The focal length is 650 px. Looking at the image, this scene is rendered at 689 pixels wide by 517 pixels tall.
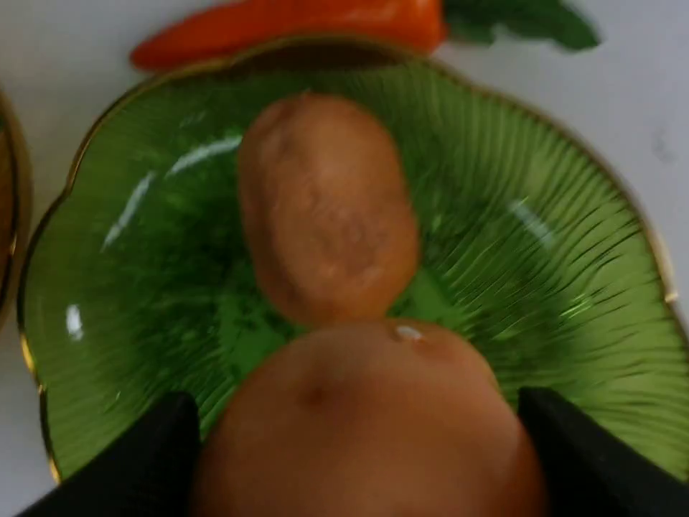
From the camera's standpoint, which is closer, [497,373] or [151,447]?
[151,447]

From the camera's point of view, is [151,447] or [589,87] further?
[589,87]

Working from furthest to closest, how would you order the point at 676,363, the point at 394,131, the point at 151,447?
the point at 394,131
the point at 676,363
the point at 151,447

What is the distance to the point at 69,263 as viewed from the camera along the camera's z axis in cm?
26.5

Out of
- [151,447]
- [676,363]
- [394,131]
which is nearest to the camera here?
[151,447]

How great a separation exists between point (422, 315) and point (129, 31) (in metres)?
0.183

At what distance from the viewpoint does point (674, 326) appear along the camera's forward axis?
201mm

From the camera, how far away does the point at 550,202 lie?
22.8 cm

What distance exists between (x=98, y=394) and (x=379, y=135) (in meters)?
0.156

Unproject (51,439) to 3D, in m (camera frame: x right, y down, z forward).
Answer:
(-0.116, 0.072, 0.256)

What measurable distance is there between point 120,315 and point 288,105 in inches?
4.67

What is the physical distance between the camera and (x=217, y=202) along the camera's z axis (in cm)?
27.4

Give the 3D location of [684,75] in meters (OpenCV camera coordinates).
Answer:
(0.120, -0.065, 0.234)

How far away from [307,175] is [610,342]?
0.116 meters

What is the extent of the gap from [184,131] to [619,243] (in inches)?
6.48

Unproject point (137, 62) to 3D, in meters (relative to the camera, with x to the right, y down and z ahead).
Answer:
(-0.089, -0.084, 0.281)

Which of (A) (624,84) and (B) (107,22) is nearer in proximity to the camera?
(A) (624,84)

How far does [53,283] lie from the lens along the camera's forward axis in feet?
0.860

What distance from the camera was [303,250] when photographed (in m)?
0.209

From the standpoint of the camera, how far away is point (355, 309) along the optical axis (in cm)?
21.1

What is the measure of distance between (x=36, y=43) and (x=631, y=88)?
26.3 centimetres

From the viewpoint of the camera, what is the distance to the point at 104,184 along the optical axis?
0.854 feet

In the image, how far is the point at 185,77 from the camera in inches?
9.75
